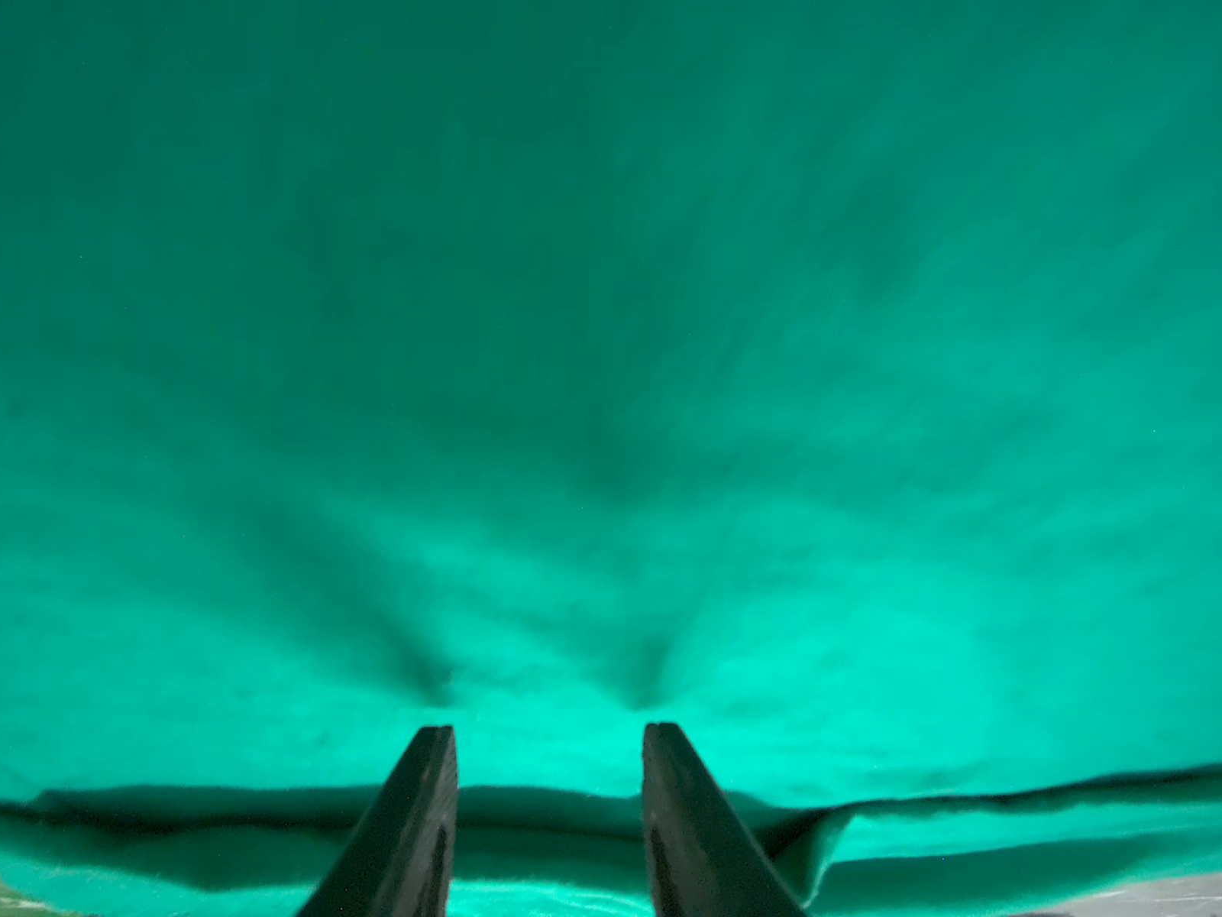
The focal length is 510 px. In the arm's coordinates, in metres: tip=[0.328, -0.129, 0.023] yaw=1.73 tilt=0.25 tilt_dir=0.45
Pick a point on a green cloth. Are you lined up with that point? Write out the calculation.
Green cloth: at (224, 272)
Spot straight below the gripper: (544, 700)
Gap right in the image ≈ -0.030 m
Gap up in the image ≈ 0.081 m
Image right, in the arm's axes = (cos(yaw), sin(yaw)) = (cos(1.73), sin(1.73)) = (-0.159, 0.987)
Image up, in the arm's axes = (-sin(yaw), cos(yaw)) = (-0.987, -0.159)
Move = gap right × image right + gap up × image up = -0.030 × (-0.159, 0.987) + 0.081 × (-0.987, -0.159) = (-0.075, -0.042) m
New position = tip + move = (0.328, -0.129) + (-0.075, -0.042) = (0.253, -0.171) m
Distance to move = √((-0.075)² + (-0.042)²) = 0.086 m
Lined up (within 0.02 m)? 0.086 ≥ 0.02, so no
